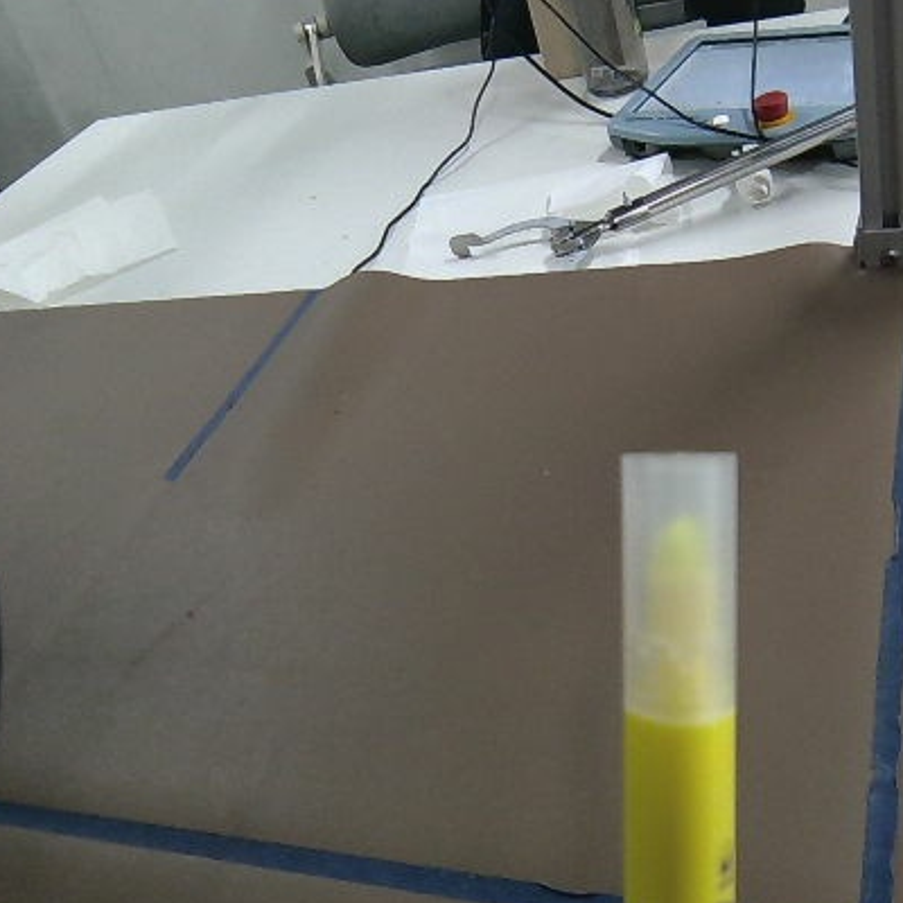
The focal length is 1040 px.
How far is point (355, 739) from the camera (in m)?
0.418
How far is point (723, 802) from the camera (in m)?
0.136
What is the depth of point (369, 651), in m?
0.452
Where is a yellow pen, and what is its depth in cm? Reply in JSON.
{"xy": [680, 495], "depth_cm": 13.1}
